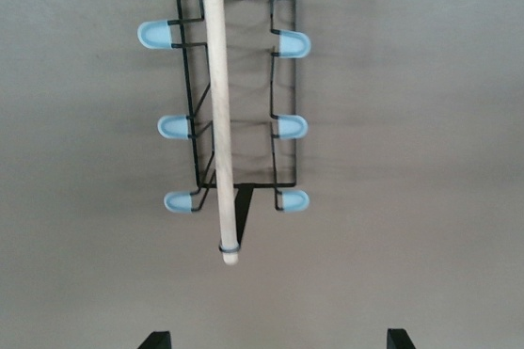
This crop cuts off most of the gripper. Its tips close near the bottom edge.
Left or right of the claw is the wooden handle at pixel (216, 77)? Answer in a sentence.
Compared with the jaws, the wooden handle at pixel (216, 77) is off to the left.
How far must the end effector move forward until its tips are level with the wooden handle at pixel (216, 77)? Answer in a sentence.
The gripper's remaining advance to be level with the wooden handle at pixel (216, 77) is 4.4 in.
